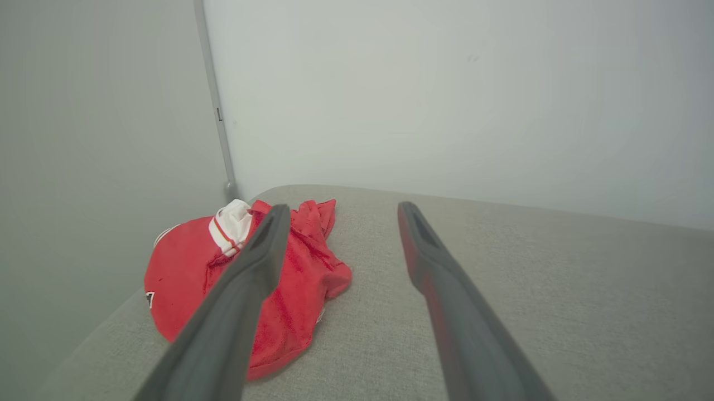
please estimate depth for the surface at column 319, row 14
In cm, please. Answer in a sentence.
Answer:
Measured from the camera, the surface at column 319, row 14 is 62.9 cm away.
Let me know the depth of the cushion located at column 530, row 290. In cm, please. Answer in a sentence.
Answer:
In camera coordinates, the cushion located at column 530, row 290 has a depth of 29.2 cm.
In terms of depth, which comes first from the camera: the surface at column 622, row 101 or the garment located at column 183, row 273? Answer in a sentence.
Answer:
Looking at the surface at column 622, row 101 and the garment located at column 183, row 273, the camera sits closer to the garment located at column 183, row 273.
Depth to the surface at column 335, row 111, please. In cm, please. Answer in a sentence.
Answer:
Measured from the camera, the surface at column 335, row 111 is 70.9 cm away.
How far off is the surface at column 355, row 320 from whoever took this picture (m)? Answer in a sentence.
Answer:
The surface at column 355, row 320 lies at roughly 0.265 m from the camera.
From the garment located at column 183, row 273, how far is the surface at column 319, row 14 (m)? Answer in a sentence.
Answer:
The segment joining the garment located at column 183, row 273 and the surface at column 319, row 14 has a length of 0.614 m.
